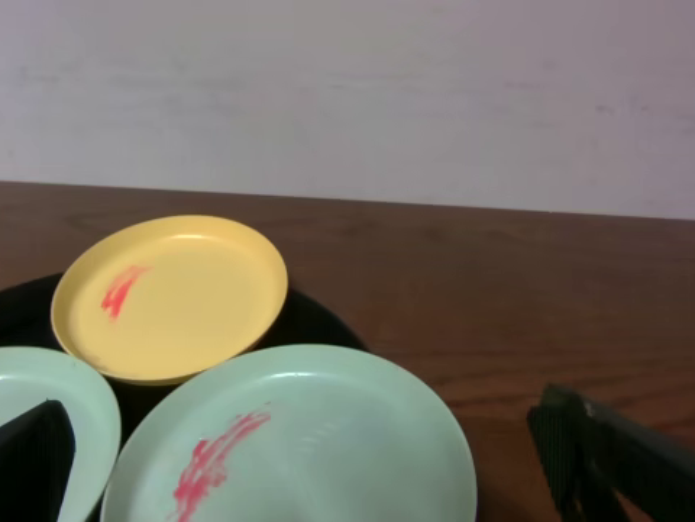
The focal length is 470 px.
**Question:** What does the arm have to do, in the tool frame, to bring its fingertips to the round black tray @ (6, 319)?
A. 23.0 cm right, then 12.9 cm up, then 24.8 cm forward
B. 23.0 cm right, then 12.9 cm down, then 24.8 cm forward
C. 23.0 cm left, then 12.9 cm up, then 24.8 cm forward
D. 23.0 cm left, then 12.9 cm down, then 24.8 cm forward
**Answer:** D.

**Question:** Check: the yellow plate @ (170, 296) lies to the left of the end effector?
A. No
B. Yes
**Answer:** B.

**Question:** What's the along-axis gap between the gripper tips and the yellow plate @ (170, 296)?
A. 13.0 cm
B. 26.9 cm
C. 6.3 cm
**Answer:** B.

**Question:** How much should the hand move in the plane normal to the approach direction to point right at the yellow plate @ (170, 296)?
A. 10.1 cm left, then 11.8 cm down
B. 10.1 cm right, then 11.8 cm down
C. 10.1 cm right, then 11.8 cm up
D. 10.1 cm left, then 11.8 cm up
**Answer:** A.

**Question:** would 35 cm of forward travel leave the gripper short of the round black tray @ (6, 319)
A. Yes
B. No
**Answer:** B.

